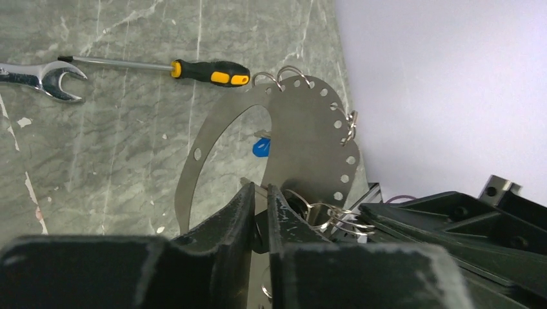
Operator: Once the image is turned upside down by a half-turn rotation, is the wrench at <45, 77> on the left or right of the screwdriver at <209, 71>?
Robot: Right.
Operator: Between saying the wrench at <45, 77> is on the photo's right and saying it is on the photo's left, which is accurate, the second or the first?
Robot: The second.
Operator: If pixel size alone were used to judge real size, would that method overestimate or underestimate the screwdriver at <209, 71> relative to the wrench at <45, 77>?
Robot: Underestimate.
